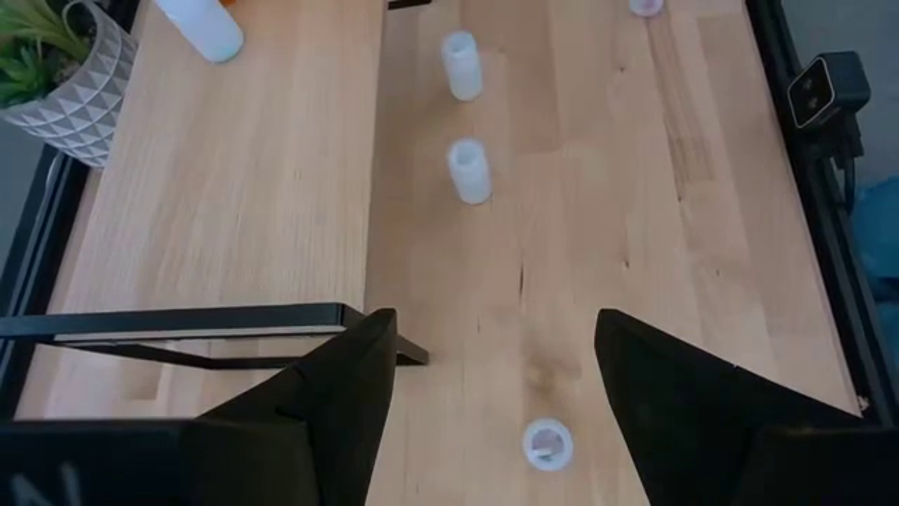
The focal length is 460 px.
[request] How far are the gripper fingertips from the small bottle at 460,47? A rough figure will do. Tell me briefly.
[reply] The gap between the jaw tips and the small bottle at 460,47 is about 0.36 m.
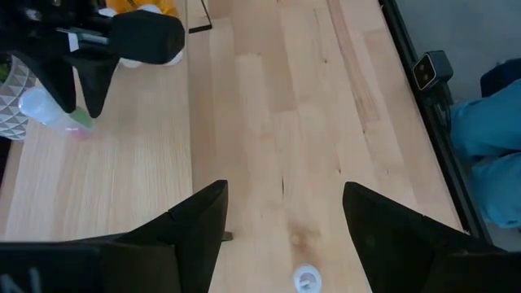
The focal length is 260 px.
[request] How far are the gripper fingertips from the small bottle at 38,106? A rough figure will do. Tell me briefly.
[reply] The gap between the jaw tips and the small bottle at 38,106 is about 0.26 m.
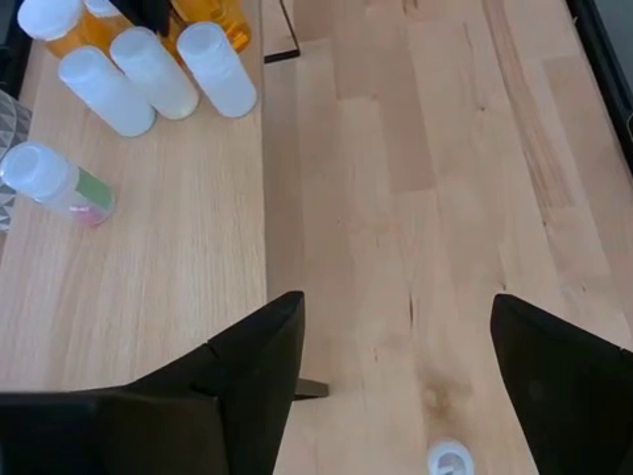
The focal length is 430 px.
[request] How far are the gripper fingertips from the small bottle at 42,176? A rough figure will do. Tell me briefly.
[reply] The gap between the jaw tips and the small bottle at 42,176 is about 0.25 m.
